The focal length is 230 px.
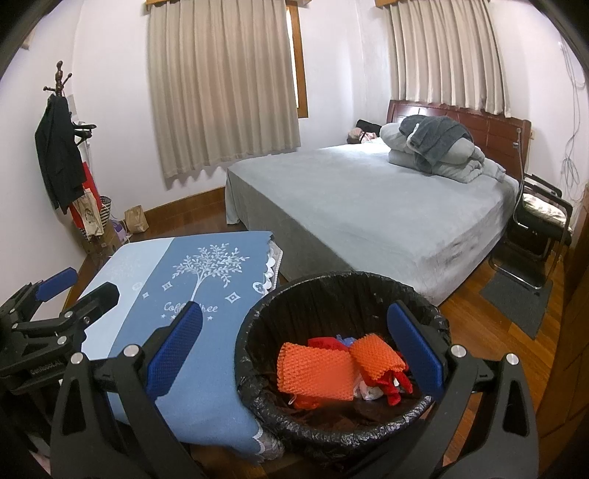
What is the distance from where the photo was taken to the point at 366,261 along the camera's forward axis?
596 millimetres

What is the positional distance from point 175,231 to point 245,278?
1.78 meters

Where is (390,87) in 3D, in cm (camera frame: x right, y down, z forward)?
(117.5, -192.1, 214.8)

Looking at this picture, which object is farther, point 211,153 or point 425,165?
point 211,153

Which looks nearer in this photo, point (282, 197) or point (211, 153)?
point (282, 197)

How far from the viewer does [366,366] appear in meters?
0.33

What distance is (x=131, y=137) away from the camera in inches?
62.03

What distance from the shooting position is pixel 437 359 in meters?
0.06

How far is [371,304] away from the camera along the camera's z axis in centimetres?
43.1

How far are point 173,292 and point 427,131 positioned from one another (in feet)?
4.83

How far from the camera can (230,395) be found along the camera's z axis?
0.859 ft

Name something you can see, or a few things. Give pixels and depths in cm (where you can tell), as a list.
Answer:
- trash bin (257, 331): 35.2 cm
- orange mesh trash (316, 375)

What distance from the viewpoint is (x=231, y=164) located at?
7.325ft

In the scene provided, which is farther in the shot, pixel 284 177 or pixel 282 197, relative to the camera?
pixel 284 177

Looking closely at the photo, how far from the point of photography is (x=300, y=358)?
1.115ft

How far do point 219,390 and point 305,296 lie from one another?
24.1 cm

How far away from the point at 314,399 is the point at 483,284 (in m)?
1.22

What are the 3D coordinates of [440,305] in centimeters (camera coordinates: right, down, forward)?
(71.7, 31.8, 91.8)
